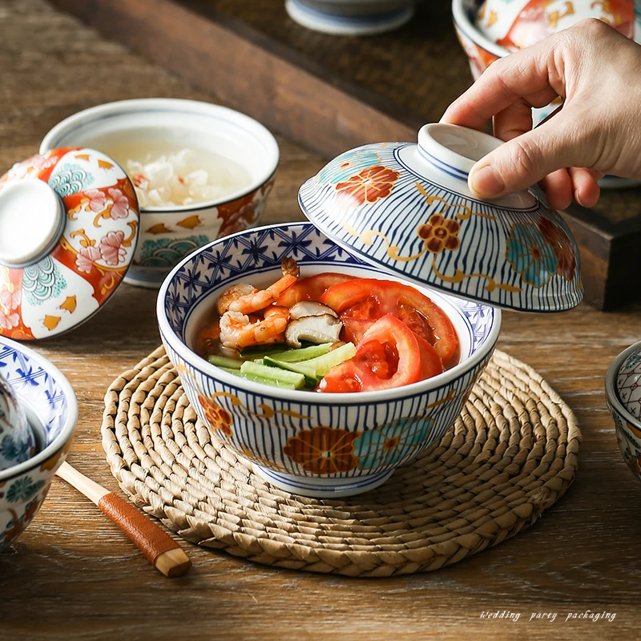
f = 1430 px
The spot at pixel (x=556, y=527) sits 62.2 centimeters from the camera.
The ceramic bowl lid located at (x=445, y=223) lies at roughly 57.7 centimeters from the camera.
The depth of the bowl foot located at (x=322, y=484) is 61.8 centimeters.
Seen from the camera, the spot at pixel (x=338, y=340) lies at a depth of 63.1 centimeters.
